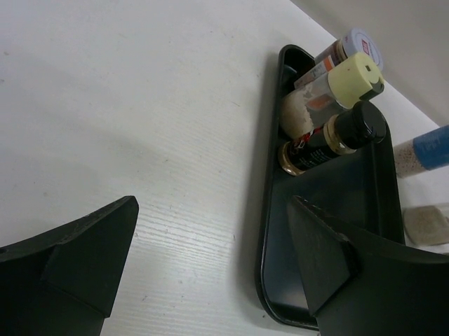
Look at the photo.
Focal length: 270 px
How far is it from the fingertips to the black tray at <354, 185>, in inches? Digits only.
12
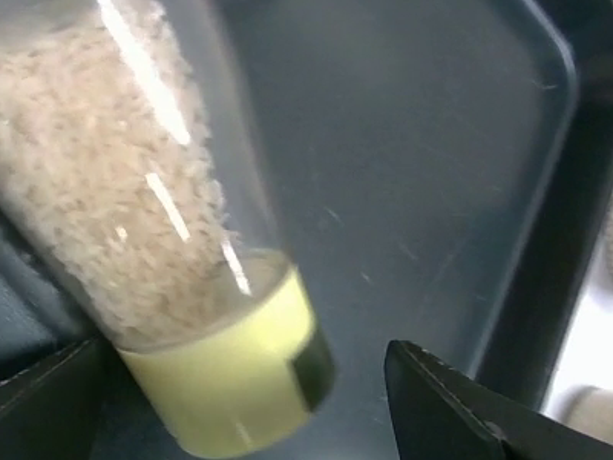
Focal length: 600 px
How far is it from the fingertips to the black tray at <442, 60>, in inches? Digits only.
6
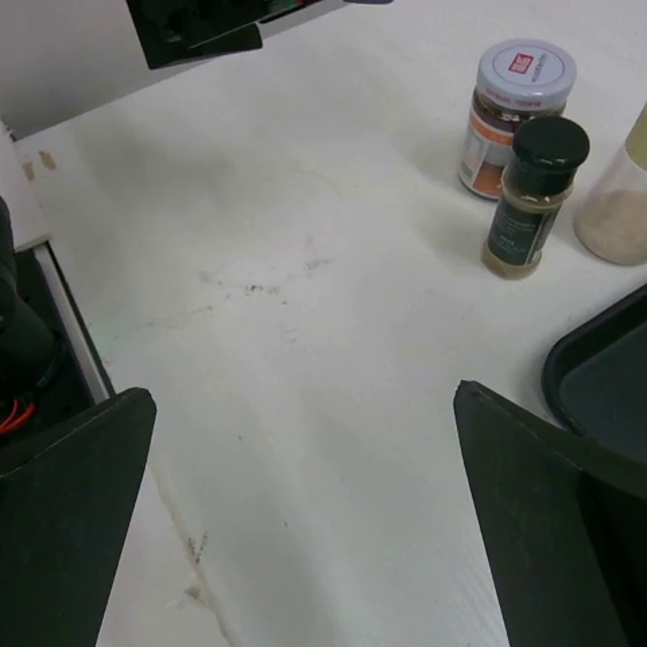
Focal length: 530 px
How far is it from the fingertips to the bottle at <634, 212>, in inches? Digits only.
11
